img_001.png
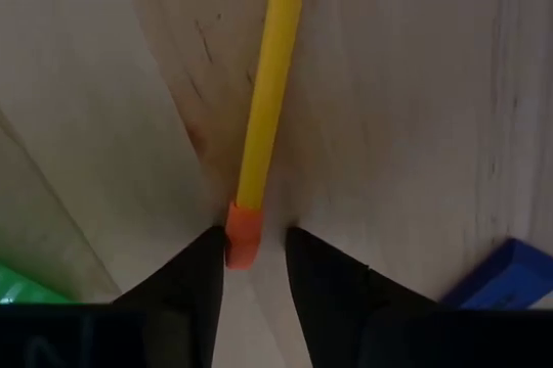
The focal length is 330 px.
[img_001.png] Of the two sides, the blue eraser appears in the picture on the right.
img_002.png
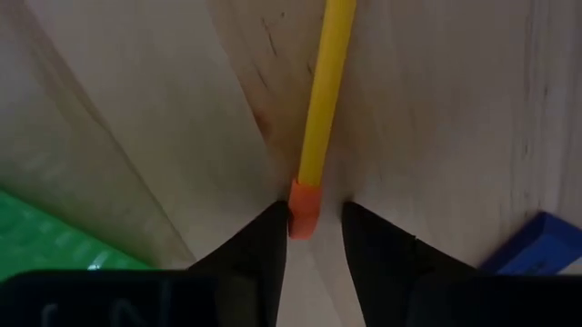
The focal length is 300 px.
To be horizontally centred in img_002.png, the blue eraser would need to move left.
